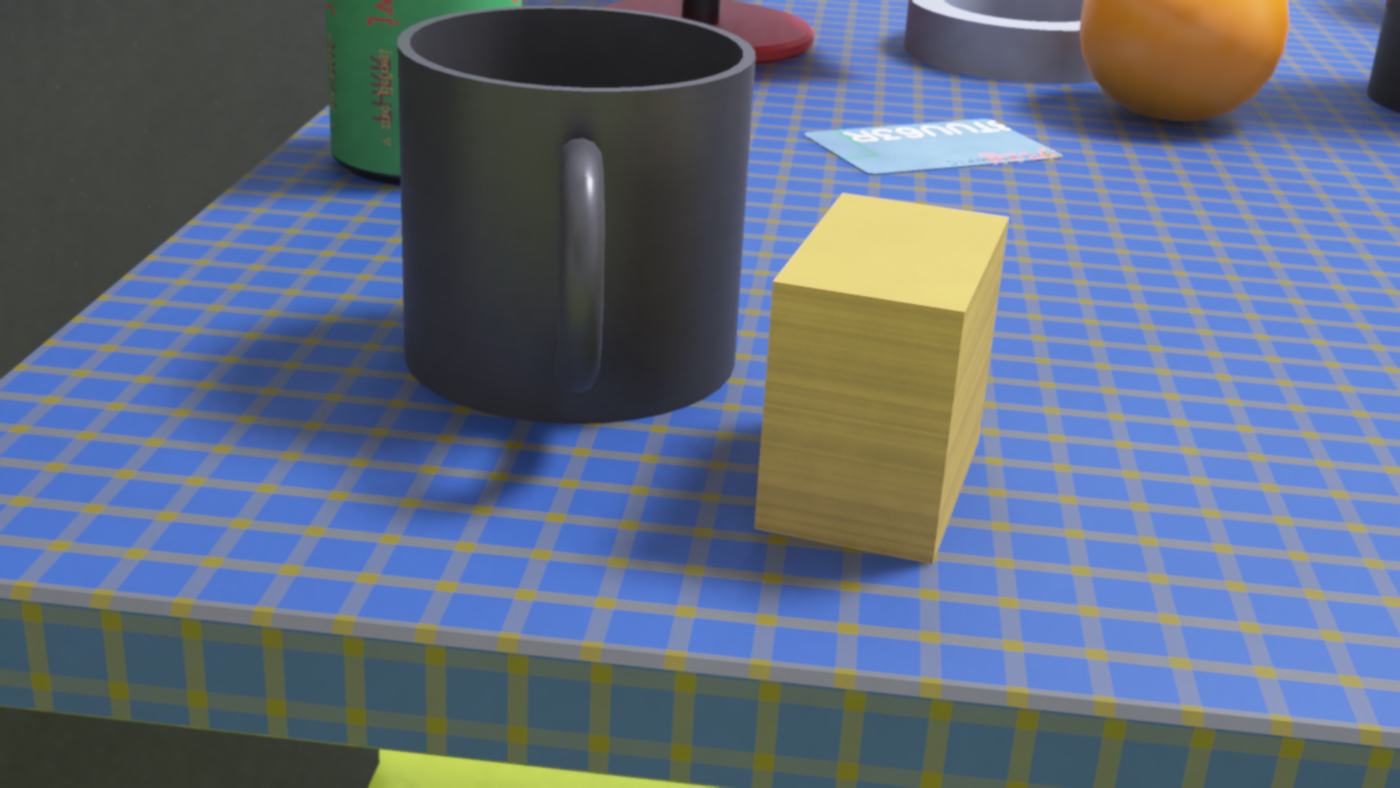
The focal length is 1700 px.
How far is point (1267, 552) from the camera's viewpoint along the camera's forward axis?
0.377 meters

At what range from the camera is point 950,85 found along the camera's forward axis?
2.437 feet

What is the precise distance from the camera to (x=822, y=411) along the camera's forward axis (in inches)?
14.10

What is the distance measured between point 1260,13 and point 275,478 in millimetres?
454

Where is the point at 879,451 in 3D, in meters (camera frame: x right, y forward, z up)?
(0.038, 0.358, -0.012)

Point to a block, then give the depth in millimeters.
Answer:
(878,374), 351 millimeters

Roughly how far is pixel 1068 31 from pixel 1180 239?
20.6cm

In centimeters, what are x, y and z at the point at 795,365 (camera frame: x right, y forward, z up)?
(2.0, 35.6, 0.6)

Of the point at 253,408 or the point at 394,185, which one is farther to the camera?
the point at 394,185

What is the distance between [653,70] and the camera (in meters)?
0.462

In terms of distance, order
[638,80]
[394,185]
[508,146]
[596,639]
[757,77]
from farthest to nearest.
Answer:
[757,77]
[394,185]
[638,80]
[508,146]
[596,639]

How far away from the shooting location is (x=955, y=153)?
0.645 metres

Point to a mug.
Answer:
[508,209]

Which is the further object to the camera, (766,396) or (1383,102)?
(1383,102)

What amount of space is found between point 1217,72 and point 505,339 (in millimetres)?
377

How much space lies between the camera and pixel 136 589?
33.9 cm

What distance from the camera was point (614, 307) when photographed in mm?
406

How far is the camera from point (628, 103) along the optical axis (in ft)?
1.267

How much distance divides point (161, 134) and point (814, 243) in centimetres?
54.2
